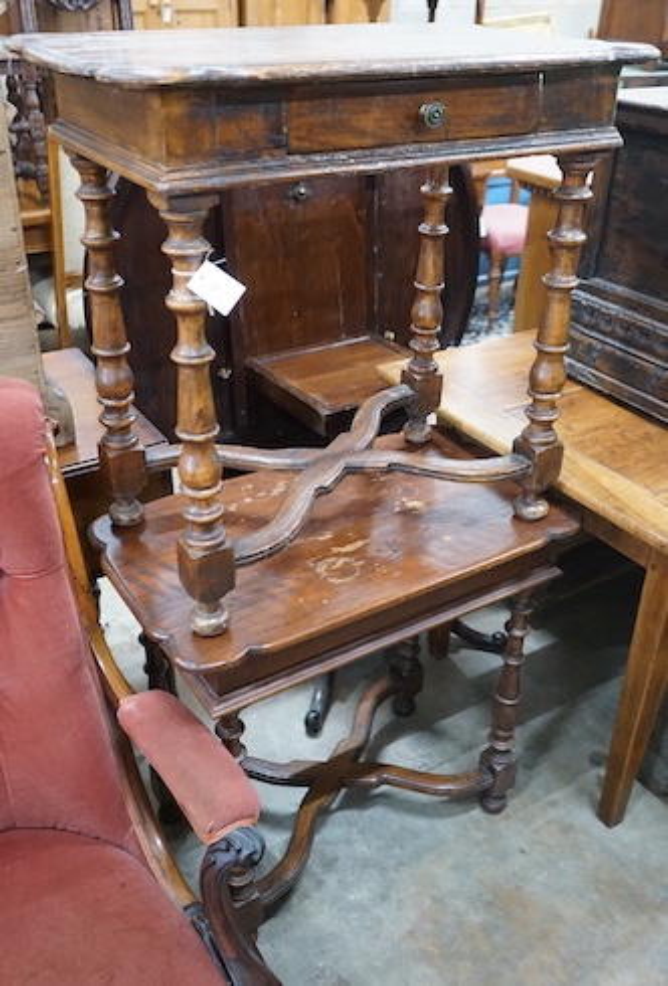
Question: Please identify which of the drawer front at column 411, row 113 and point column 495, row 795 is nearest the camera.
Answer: The drawer front at column 411, row 113

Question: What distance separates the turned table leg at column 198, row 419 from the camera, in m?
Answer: Approx. 1.93 meters

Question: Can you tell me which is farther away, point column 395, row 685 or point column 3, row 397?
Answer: Point column 395, row 685

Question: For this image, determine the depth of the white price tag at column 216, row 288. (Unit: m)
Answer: Approx. 1.86 meters

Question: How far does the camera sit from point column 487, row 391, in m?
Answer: Approx. 2.75 meters

